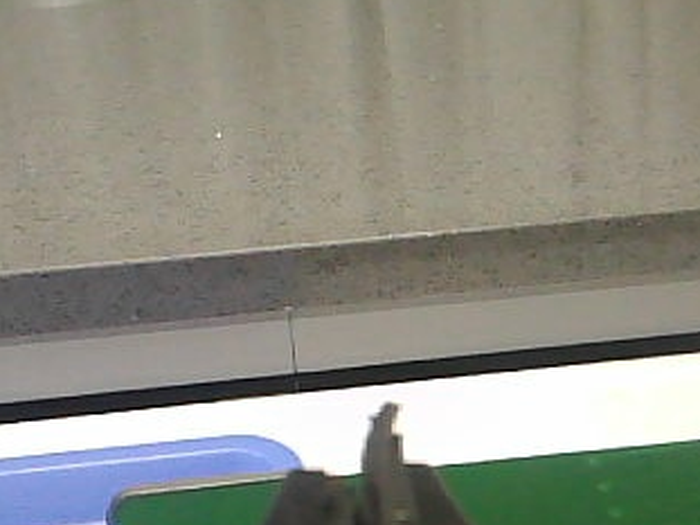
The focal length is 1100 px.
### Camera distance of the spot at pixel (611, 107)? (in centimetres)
From where the picture was taken, the spot at pixel (611, 107) is about 76.7 cm away.

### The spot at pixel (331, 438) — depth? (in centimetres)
The range from the camera to the spot at pixel (331, 438) is 60.0 cm.

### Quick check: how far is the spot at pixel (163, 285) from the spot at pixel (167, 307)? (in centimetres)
Measured point to point, the spot at pixel (163, 285) and the spot at pixel (167, 307) are 1.4 cm apart.

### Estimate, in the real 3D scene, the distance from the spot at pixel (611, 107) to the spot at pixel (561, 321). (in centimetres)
Measured point to point, the spot at pixel (611, 107) and the spot at pixel (561, 321) are 20.0 cm apart.

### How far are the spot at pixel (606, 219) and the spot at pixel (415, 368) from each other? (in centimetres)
The actual distance between the spot at pixel (606, 219) and the spot at pixel (415, 368) is close to 14.0 cm.

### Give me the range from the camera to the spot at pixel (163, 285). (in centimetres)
The spot at pixel (163, 285) sits 60.3 cm from the camera.

